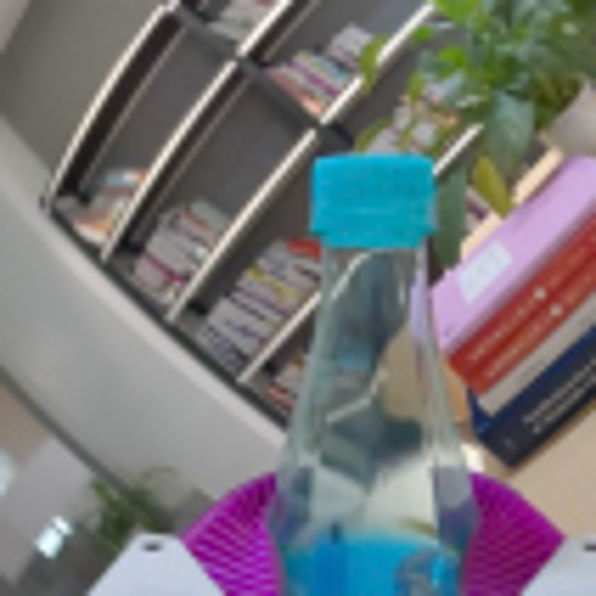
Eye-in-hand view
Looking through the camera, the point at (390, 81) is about 1.80 meters away.
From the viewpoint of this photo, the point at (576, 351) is 0.33 meters away.
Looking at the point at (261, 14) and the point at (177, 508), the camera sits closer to the point at (261, 14).
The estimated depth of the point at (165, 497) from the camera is 2.42 meters.
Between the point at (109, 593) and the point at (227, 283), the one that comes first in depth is the point at (109, 593).
